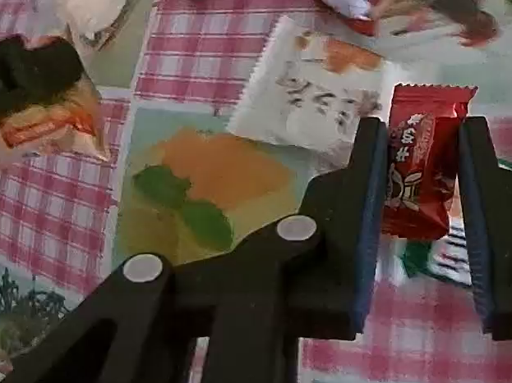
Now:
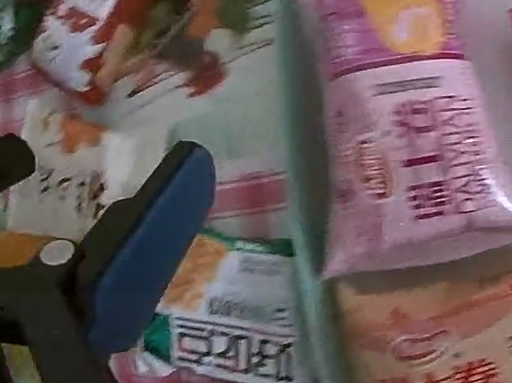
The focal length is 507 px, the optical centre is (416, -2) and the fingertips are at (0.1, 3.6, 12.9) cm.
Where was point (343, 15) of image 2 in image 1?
out of view
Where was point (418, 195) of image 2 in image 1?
out of view
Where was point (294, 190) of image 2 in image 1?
out of view
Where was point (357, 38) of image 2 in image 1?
out of view
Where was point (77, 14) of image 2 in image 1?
out of view
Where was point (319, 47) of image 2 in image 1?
out of view
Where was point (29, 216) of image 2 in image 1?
[264, 124]
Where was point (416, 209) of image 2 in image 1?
out of view
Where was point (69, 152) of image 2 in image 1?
[335, 71]
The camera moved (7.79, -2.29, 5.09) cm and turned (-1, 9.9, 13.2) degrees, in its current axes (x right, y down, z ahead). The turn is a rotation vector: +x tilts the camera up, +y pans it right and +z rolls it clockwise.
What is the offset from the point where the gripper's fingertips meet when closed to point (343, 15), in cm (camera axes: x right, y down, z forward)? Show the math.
Same point in image 1: out of view, so can't triangulate
Depth ≈ 15.5 cm
Right of the camera = (x - centre x) · depth / focal length = (343 - 416) · 15.5 / 507 = -2.2 cm
Down from the camera = (y - centre y) · depth / focal length = (15 - (-2)) · 15.5 / 507 = 0.5 cm
From the fingertips = (right, down, depth) - fingertips = (-2.2, 0.5, 15.5) - (0.1, 3.6, 12.9) = (-2.3, -3.1, 2.6) cm
Is that point where the fingertips would close? no
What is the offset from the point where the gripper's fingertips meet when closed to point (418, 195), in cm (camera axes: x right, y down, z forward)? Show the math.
Same point in image 1: out of view, so can't triangulate
Depth ≈ 13.1 cm
Right of the camera ≈ 0.1 cm
Down from the camera ≈ 5.4 cm
From the fingertips = (right, down, depth) - fingertips = (0.1, 5.4, 13.1) - (0.1, 3.6, 12.9) = (0.0, 1.8, 0.2) cm
Is that point where the fingertips would close? maybe
